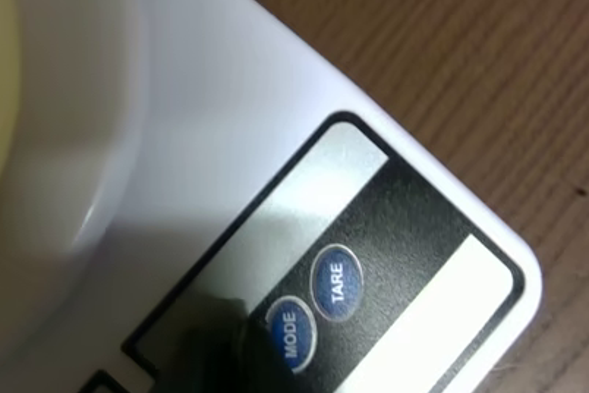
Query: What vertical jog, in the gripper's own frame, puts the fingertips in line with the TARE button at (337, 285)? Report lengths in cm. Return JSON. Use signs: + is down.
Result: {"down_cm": -1.1}
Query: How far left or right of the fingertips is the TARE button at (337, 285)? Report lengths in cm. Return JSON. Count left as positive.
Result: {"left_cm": -2.3}
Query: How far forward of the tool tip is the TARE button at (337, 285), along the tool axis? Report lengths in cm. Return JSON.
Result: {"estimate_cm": 0.8}
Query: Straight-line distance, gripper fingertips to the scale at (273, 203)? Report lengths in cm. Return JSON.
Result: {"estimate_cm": 3.2}
